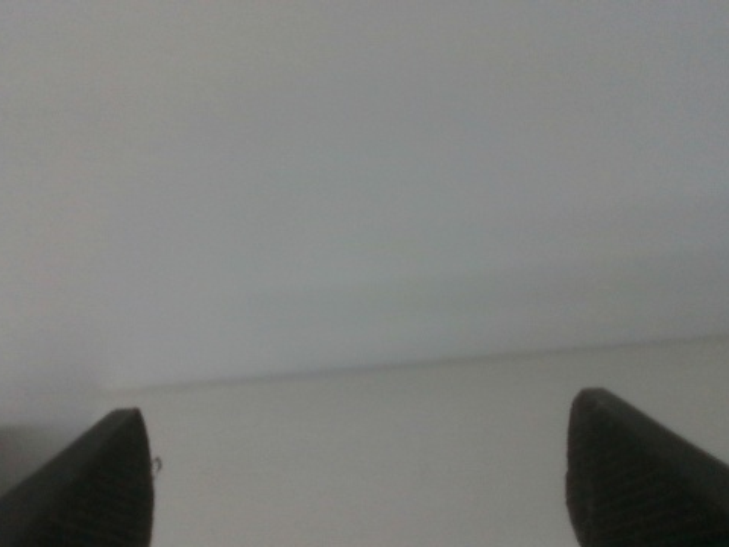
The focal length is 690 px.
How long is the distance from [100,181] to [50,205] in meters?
0.049

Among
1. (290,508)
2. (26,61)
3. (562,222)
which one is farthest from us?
(562,222)

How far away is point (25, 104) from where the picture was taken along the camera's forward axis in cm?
52.4

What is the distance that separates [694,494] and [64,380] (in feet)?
2.218

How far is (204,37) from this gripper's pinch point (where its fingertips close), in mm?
462

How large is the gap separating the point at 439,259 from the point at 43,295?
36.2cm

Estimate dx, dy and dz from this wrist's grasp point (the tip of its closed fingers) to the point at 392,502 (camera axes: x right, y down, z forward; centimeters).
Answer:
(2.3, 15.6, 44.6)

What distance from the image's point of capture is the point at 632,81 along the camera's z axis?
57.6 centimetres

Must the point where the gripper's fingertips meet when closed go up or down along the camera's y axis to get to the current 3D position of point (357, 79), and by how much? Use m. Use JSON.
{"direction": "up", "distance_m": 0.185}

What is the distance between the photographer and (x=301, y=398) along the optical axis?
65.7 cm

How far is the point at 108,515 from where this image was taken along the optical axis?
0.323ft

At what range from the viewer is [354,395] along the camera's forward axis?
0.657 m

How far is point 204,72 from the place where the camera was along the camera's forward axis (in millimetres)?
528

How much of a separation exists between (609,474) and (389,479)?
500 millimetres

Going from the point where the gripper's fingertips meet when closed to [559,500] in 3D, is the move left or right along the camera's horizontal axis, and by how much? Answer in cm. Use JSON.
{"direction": "right", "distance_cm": 15.6}

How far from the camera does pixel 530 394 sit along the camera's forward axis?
651 mm

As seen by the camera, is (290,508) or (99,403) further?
(99,403)

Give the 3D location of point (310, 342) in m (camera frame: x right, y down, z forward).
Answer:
(-0.053, 0.069, 0.679)

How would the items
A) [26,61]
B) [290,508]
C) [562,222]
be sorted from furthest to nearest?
[562,222]
[290,508]
[26,61]

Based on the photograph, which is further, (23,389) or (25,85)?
(23,389)

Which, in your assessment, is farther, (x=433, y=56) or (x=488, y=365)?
(x=488, y=365)

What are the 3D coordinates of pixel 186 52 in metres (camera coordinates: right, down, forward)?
(-0.135, -0.167, 0.519)

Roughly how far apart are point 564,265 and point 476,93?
7.73 inches

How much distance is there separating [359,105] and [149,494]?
0.475m

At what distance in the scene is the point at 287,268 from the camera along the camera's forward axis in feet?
2.069

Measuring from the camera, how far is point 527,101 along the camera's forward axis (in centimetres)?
57.3

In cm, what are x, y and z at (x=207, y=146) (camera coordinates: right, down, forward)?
(-12.9, -10.4, 56.1)
